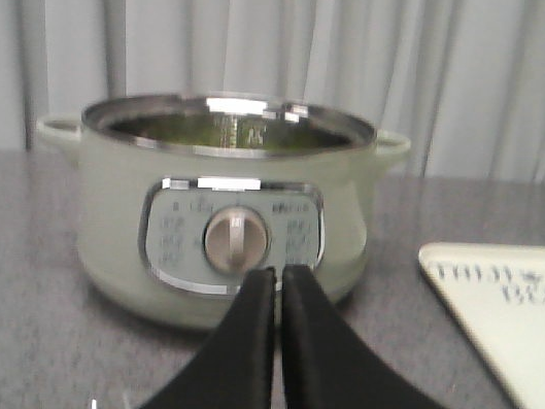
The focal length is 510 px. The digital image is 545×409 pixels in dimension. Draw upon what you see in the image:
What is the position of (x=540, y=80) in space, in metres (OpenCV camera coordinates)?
(0.410, -0.190, 0.779)

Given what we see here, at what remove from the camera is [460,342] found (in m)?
0.387

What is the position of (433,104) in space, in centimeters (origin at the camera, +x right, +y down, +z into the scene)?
(24.8, -15.4, 78.6)

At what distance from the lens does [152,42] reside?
2.381ft

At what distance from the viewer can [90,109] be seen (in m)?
0.411

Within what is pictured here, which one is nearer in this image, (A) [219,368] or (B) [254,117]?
(A) [219,368]

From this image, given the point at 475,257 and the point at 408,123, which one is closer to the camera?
the point at 475,257

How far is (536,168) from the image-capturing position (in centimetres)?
82.4

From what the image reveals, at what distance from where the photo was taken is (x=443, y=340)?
1.272ft

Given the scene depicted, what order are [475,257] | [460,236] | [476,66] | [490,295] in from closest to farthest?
[490,295]
[475,257]
[460,236]
[476,66]

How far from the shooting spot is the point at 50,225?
528 mm

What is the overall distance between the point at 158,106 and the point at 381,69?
0.402m

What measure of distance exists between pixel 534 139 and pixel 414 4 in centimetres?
29.7

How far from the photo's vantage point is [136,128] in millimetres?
465

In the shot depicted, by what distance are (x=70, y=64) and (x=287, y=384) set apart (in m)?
0.735

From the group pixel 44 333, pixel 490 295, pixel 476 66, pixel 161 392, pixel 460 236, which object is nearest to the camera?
pixel 161 392

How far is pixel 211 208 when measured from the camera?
315mm

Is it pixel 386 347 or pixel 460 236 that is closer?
pixel 386 347

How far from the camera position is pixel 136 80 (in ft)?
2.439

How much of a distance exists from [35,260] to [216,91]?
39.7 cm

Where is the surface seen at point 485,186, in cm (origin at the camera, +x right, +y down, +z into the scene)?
(32.5, -2.7, 78.4)

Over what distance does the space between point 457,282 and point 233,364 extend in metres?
0.426

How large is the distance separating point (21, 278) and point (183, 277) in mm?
181
